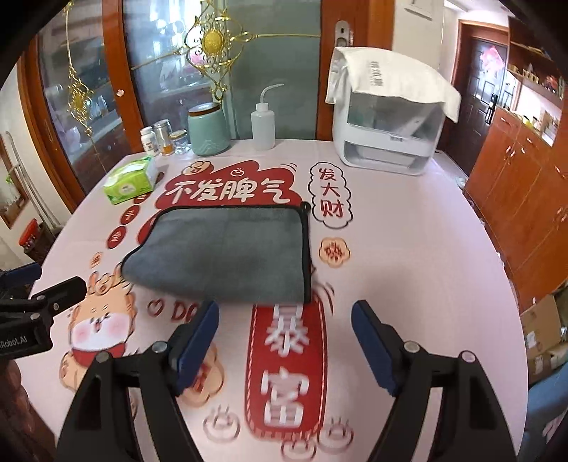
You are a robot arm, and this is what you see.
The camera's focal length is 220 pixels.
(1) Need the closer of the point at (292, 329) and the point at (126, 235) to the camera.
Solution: point at (292, 329)
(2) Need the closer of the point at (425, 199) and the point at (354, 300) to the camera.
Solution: point at (354, 300)
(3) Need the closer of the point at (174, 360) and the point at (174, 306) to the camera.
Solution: point at (174, 360)
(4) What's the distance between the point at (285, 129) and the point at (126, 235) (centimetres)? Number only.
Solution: 53.5
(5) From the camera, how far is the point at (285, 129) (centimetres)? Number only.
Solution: 61.1
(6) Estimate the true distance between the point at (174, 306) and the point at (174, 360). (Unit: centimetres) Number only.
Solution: 24.3
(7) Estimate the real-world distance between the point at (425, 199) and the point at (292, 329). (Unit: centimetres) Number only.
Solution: 41.6
